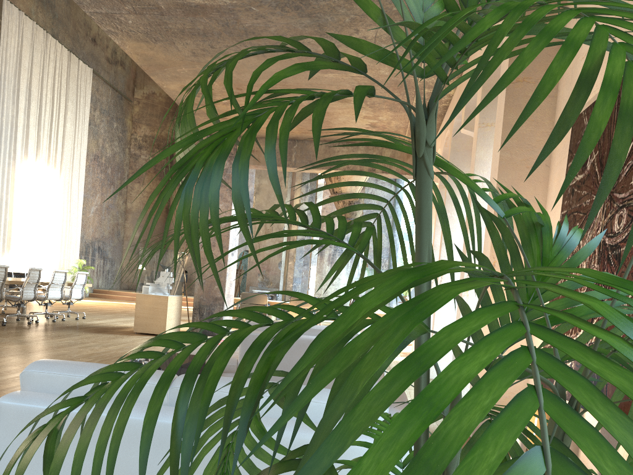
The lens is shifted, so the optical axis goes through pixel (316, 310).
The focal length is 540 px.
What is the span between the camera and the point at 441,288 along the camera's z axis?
1.20 feet

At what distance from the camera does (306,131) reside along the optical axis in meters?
9.66

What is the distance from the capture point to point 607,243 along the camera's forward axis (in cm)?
282

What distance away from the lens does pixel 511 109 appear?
4138 mm

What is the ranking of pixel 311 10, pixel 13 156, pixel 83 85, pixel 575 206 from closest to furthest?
pixel 575 206 → pixel 311 10 → pixel 13 156 → pixel 83 85

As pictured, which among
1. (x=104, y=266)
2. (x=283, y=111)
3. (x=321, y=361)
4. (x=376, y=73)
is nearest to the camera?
(x=321, y=361)

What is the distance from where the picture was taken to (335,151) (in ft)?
33.4

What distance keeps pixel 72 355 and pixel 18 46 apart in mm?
14247

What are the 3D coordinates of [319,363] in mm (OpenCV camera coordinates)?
(2, 47, 485)

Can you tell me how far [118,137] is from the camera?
76.9ft

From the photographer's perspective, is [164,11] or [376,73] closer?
[164,11]

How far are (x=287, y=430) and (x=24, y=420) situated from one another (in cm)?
83

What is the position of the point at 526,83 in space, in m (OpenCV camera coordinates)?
(1.60, -1.72, 4.12)

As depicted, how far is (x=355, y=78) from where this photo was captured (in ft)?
23.3

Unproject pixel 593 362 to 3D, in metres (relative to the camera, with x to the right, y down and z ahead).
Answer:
(0.16, 0.03, 0.31)

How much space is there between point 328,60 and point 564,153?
3401mm

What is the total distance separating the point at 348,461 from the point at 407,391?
17.0 ft

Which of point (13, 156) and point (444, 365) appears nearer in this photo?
point (444, 365)

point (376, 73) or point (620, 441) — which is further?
point (376, 73)

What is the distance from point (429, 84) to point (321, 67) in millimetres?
7037

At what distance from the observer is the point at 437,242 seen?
26.9ft

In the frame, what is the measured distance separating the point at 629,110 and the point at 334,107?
8484mm

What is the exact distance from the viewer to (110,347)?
7.67 m
